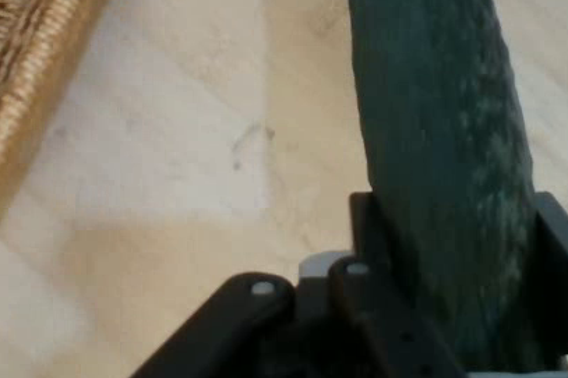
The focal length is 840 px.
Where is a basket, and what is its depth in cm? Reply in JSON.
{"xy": [62, 11], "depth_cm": 27.7}
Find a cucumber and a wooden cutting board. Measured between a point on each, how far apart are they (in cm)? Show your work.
Cucumber: at (431, 55), depth ≈ 16.3 cm
Wooden cutting board: at (203, 112), depth ≈ 34.9 cm
Difference in the image plane ≈ 6.7 cm
Depth difference = 34.9 − 16.3 = 18.6 cm
Distance = √(difference in the image plane² + depth difference²) = √(6.7² + 18.6²) = 19.8 cm
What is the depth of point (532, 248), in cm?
15.6
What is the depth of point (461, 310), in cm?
15.0
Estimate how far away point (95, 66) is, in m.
0.354
